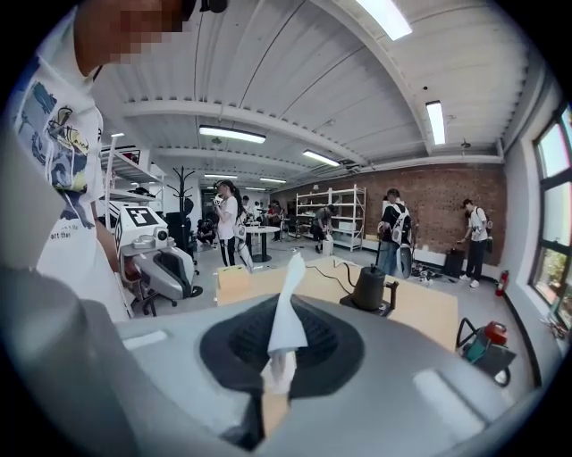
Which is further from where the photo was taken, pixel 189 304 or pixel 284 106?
pixel 284 106

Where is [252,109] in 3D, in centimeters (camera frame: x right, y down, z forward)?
(-58.5, -196.9, 178.2)

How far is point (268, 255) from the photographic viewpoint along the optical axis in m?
3.304

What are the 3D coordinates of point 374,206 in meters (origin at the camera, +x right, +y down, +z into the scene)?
(2.633, -0.619, 3.622)

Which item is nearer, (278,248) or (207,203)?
(278,248)

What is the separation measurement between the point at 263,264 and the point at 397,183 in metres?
4.073

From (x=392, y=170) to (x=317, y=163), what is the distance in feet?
7.955

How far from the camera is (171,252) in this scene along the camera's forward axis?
0.618 feet

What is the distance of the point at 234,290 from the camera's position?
631 millimetres

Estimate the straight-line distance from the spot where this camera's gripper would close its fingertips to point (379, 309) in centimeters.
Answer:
57.0

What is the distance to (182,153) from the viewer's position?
2789 millimetres

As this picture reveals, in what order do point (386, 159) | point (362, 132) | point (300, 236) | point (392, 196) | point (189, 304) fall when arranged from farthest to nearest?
point (300, 236) → point (386, 159) → point (362, 132) → point (392, 196) → point (189, 304)

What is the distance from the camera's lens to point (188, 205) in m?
1.467

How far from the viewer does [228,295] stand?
0.583m

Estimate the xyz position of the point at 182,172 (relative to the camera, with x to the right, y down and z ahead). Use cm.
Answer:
(-134.5, -70.0, 140.2)

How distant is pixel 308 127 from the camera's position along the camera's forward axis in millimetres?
2324

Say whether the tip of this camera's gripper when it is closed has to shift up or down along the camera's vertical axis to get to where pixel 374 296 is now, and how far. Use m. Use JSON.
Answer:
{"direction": "down", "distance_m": 0.213}

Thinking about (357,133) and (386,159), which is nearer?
(357,133)

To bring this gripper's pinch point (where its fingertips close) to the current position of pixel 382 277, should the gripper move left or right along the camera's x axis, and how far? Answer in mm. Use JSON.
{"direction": "right", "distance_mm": 368}

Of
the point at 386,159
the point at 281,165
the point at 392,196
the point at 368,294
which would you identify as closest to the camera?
the point at 368,294

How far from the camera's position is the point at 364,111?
1607 millimetres

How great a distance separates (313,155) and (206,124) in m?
2.384

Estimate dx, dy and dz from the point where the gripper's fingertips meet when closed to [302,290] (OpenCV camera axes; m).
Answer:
(0.086, 0.283, 0.563)

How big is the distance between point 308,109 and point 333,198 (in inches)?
134.44

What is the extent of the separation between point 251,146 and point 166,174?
12.760ft

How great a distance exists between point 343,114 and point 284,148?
73.92 inches

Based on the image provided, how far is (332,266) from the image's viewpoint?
98.0 cm
